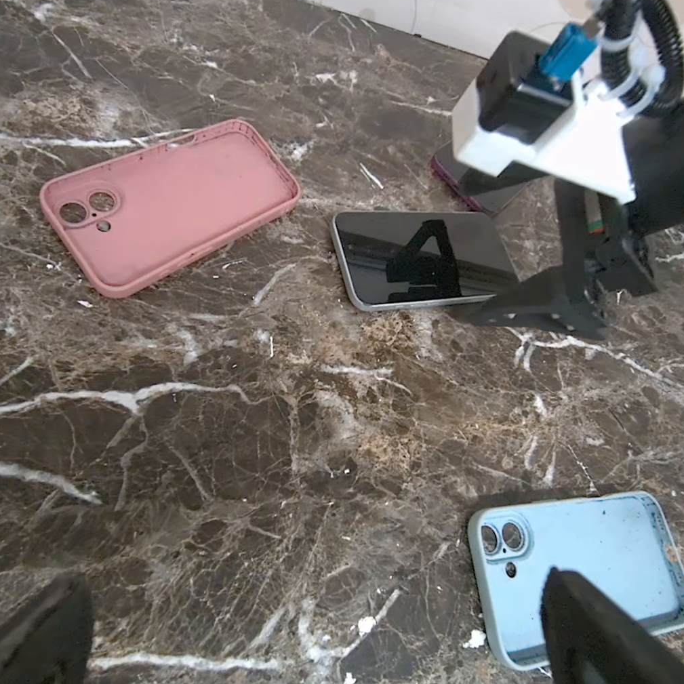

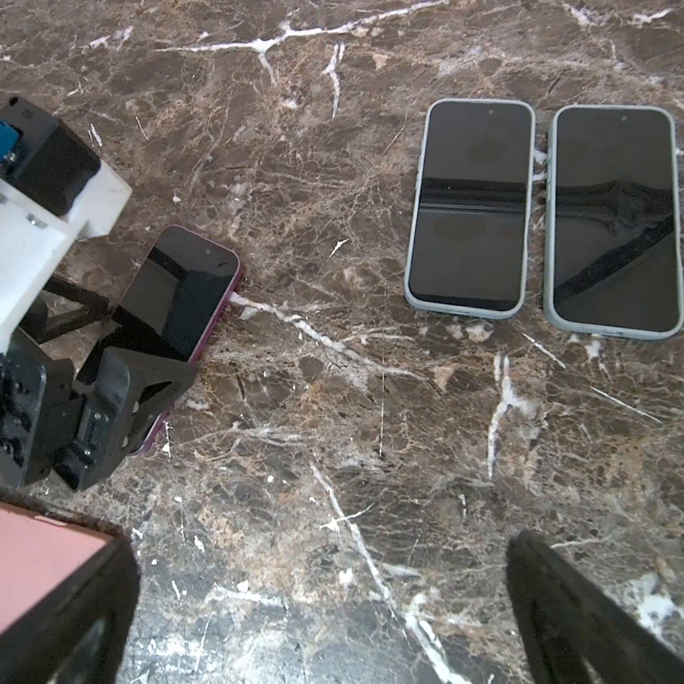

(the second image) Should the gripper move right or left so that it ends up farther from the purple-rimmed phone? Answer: right
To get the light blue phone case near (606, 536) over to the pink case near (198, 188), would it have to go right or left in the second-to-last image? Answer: left
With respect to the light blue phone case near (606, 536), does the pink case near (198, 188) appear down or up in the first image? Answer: up
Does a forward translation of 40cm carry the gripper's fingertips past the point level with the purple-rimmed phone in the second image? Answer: yep
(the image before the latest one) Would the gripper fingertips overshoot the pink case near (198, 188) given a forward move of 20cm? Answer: nope
